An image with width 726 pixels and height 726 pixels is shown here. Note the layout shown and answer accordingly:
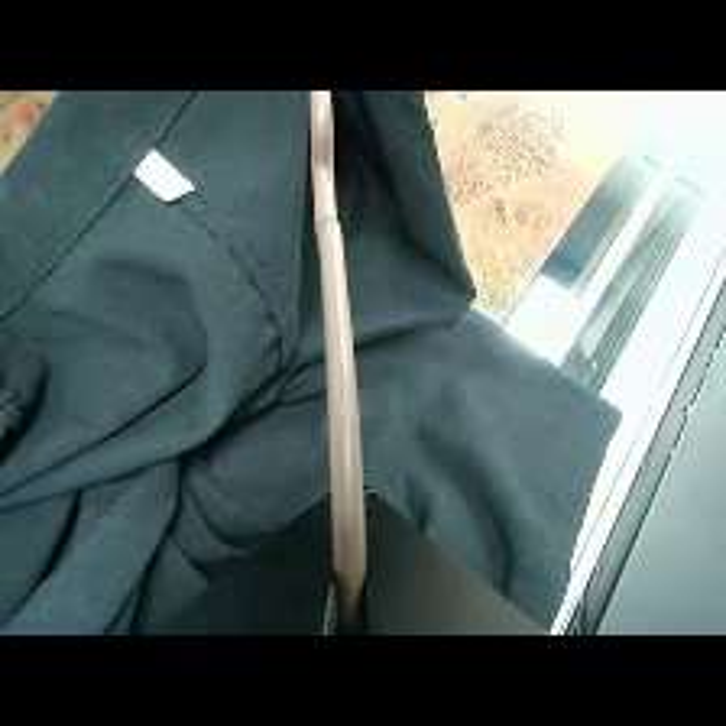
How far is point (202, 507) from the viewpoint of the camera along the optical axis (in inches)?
13.43

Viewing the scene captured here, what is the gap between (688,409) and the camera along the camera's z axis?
47.1 cm

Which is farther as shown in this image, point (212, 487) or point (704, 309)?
point (704, 309)

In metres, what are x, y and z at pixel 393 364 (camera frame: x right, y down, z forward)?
(0.030, -0.006, 0.426)

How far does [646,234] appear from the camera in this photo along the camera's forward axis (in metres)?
0.550

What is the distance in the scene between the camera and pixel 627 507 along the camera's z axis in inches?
16.65

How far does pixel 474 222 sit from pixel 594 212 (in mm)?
101

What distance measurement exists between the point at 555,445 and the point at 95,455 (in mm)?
246

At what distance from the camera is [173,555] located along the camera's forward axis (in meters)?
0.326

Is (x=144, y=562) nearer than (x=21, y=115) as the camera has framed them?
Yes

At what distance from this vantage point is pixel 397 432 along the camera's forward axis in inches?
15.99

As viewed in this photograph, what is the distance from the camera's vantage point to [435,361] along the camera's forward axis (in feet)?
1.421

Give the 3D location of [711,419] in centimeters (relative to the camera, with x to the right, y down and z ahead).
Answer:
(22.6, 2.7, 47.2)

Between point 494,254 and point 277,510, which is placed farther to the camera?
point 494,254

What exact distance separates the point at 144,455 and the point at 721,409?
352 mm

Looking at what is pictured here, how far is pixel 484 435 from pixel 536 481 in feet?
0.118

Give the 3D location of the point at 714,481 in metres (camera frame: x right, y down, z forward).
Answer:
(0.216, 0.061, 0.447)

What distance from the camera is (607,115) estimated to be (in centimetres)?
61.0

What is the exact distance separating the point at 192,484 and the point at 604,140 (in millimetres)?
429

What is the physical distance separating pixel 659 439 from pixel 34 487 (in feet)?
1.119

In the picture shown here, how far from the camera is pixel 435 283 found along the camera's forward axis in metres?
0.426
